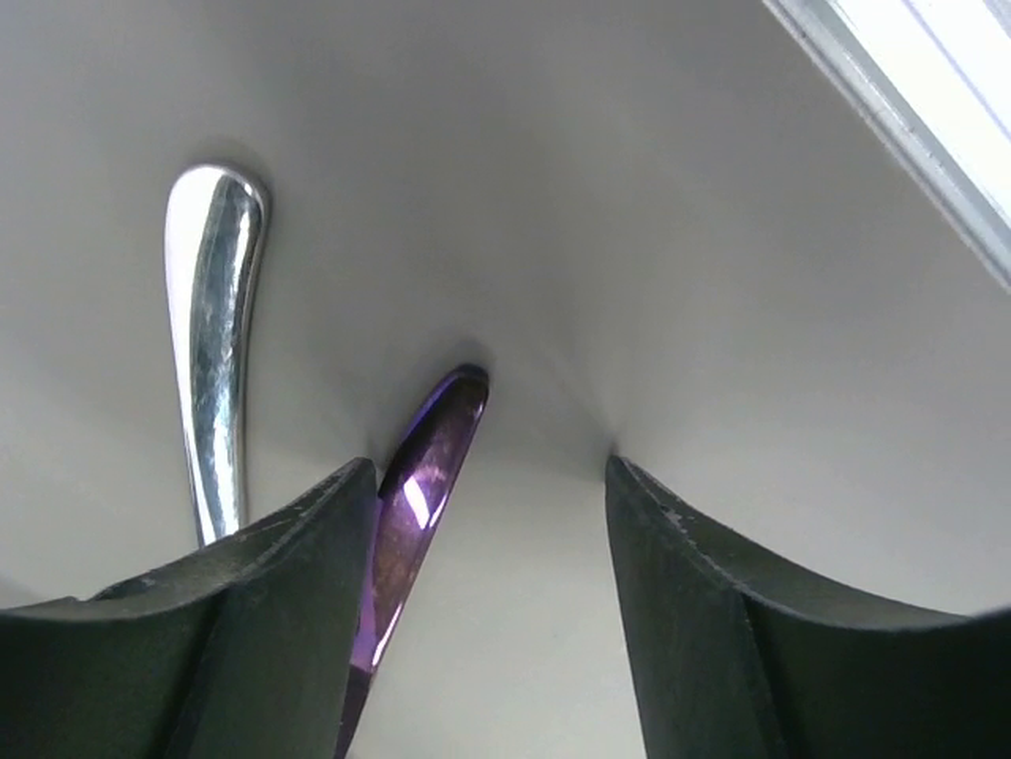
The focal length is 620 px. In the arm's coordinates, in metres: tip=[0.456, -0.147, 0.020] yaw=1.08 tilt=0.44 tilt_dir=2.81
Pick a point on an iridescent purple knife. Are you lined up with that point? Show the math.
Iridescent purple knife: pixel (427, 462)
Spot straight below the gripper: (490, 464)
Gap right in the image ≈ -0.014 m
Gap up in the image ≈ 0.003 m
Image right, in the arm's axes = (cos(yaw), sin(yaw)) = (cos(1.08), sin(1.08)) = (0.471, 0.882)
Image up, in the arm's axes = (-sin(yaw), cos(yaw)) = (-0.882, 0.471)
Move = gap right * image right + gap up * image up = -0.014 * (0.471, 0.882) + 0.003 * (-0.882, 0.471) = (-0.009, -0.011) m
Goal = tip + move = (0.456, -0.147) + (-0.009, -0.011) = (0.447, -0.158) m
Distance to move = sqrt((-0.009)^2 + (-0.011)^2) = 0.014 m
Lined up (within 0.02 m)? 0.014 < 0.02, so yes
